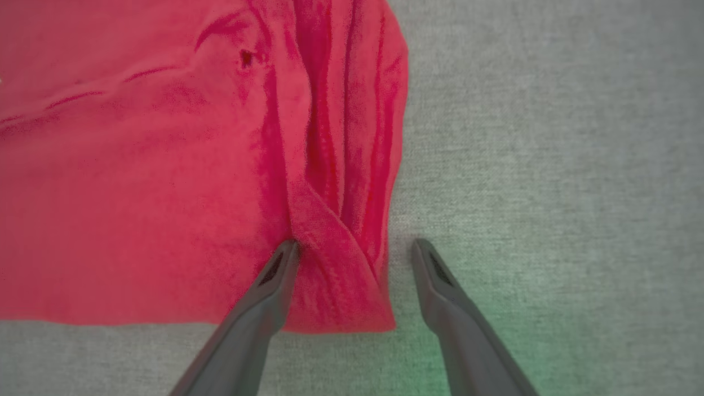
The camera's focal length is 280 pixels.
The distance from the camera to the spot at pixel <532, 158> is 100 mm.
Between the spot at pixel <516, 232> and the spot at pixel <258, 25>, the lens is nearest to the spot at pixel <516, 232>.
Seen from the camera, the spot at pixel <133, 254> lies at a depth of 113 mm.
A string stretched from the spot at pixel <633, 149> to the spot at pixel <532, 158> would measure 36 mm.
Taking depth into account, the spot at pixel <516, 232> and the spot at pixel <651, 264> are 45 mm apart.
